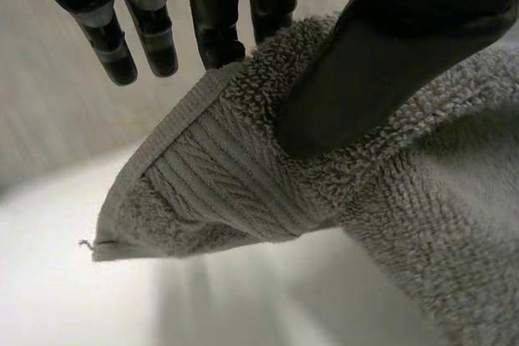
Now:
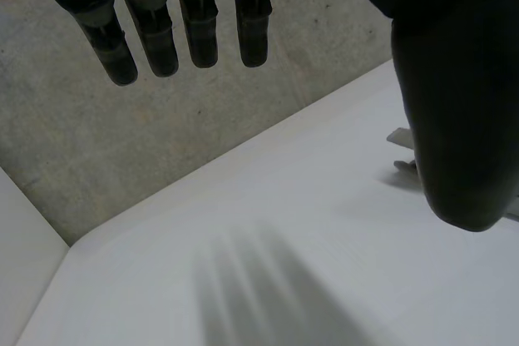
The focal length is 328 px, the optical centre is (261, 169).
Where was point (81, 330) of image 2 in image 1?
out of view
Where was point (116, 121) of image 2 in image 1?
[69, 75]
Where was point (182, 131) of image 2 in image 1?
[142, 100]
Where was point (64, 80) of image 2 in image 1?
[10, 15]
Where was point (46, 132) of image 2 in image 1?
out of view
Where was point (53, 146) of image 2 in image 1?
out of view
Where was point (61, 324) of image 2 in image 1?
out of view
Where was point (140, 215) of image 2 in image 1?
[79, 183]
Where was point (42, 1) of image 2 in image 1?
out of view
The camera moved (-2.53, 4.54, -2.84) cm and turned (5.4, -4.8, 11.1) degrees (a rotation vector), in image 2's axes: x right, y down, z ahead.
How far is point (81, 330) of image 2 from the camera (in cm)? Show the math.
Match in image 1: out of view, so can't triangulate
Depth ≈ 34.5 cm
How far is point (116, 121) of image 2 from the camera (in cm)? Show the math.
Match in image 1: (69, 75)
Lens distortion: small
Without the rotation = (69, 75) rotated by (-5.4, 4.8, -11.1) degrees = (96, 144)
Shift in y = 144 - 121 = 23 px
Pixels from centre = 144 - 169 = -25 px
Depth = (focal length * move down - pixels from centre * move ahead) / shift = (328 * 4.54 - (-25) * (-2.84)) / 23 = (1489.12 - 71) / 23 = 1418.12 / 23 = 61.7 cm
